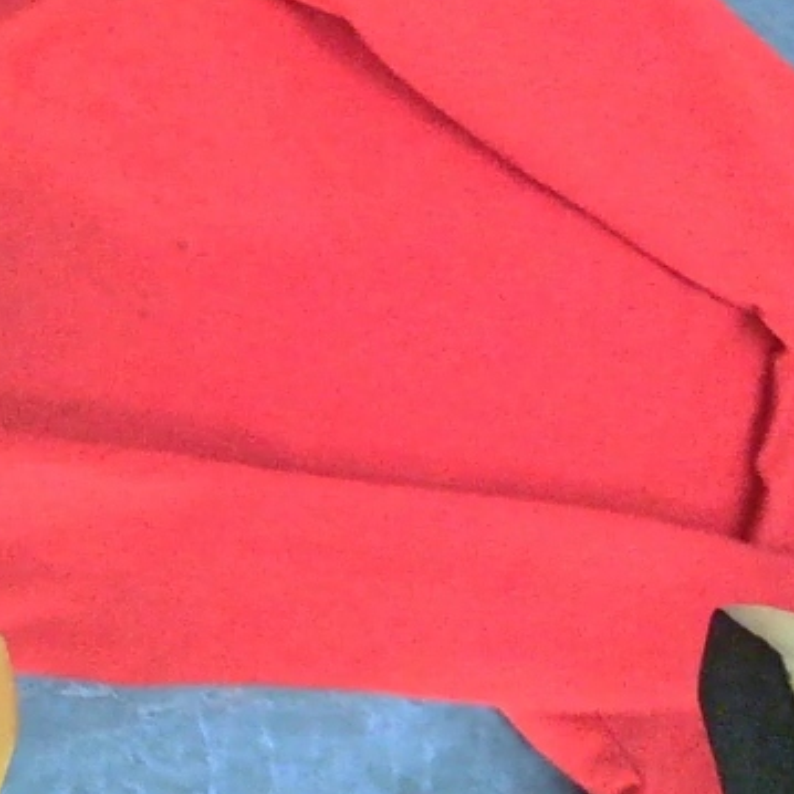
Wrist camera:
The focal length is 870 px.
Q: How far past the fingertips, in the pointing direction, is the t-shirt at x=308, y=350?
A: 17.6 cm
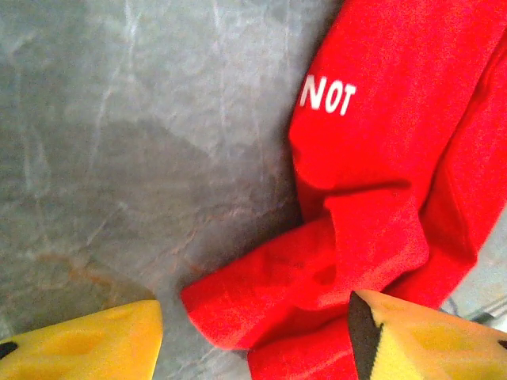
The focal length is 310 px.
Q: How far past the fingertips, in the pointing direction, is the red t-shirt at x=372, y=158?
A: 3.9 cm
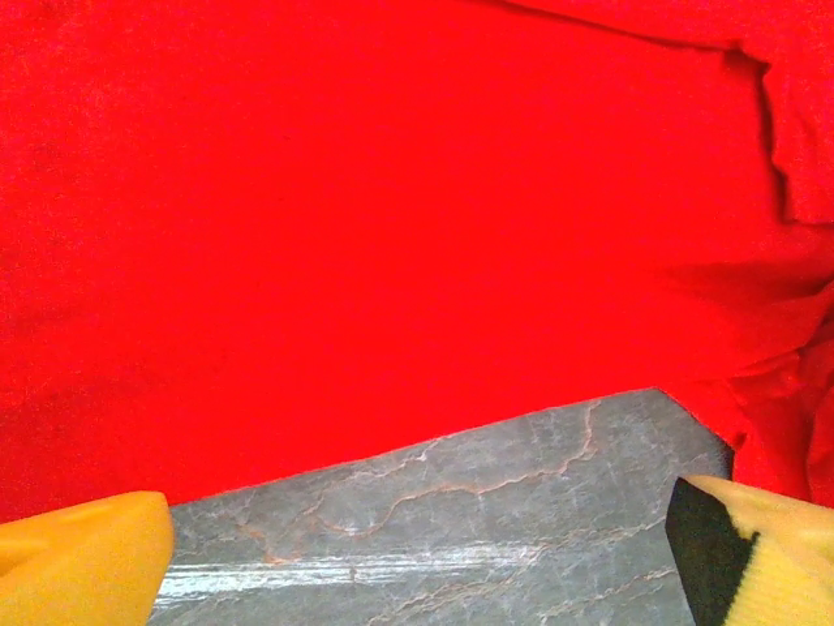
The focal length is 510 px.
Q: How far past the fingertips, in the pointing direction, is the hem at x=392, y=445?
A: 9.4 cm
